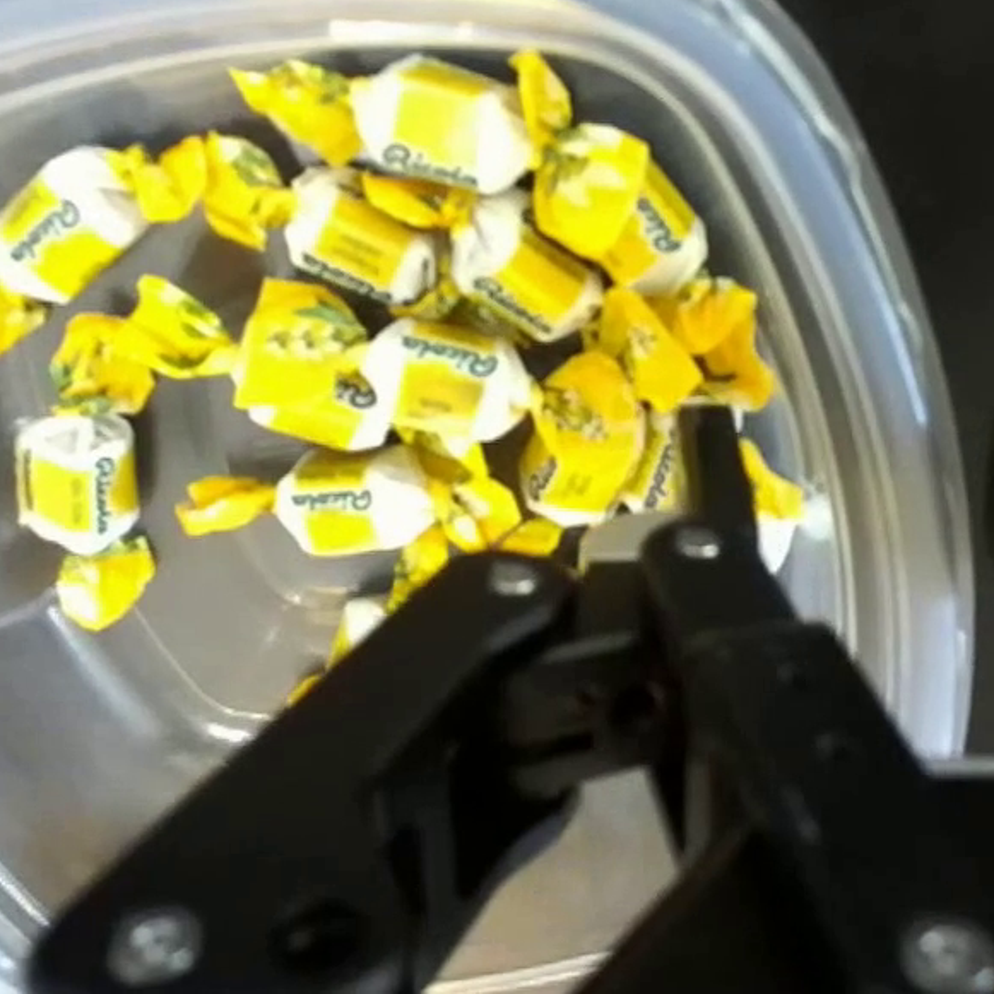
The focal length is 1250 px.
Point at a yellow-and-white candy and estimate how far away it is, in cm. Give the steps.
Position in the image: (72, 449)
Endpoints: (71, 413), (82, 555)
Apparent size = sqrt((82 - 71)^2 + (555 - 413)^2) = 142 px
Actual size ≈ 2.2 cm
Distance = focal length * actual size / apparent size = 1250 * 2.2 / 142 = 19.4 cm
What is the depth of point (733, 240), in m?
0.177
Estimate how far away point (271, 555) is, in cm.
20.9
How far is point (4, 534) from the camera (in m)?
0.200
